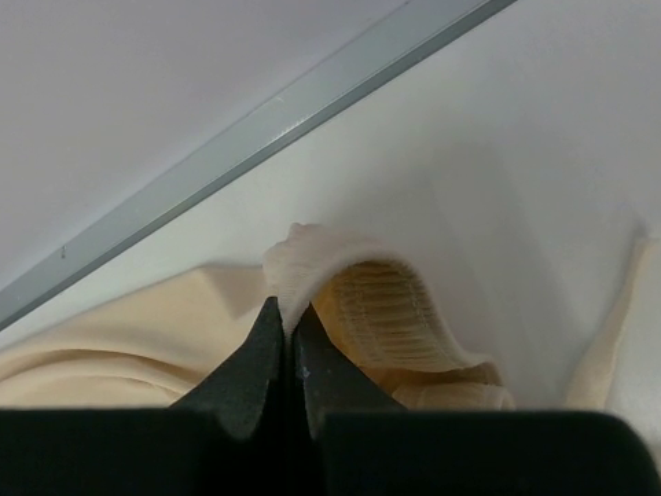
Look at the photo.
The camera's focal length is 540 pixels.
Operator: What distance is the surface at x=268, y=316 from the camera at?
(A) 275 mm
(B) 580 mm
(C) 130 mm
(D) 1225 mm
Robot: (C)
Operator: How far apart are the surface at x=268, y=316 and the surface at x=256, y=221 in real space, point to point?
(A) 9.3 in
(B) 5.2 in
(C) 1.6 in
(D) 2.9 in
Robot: (B)
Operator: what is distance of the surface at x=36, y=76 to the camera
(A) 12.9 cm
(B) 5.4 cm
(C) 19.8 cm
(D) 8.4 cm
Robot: (C)
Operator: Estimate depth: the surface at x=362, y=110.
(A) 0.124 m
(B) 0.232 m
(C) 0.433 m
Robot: (B)
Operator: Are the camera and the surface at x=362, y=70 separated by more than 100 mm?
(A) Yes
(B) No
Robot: (A)
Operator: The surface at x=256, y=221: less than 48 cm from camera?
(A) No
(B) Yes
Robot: (B)
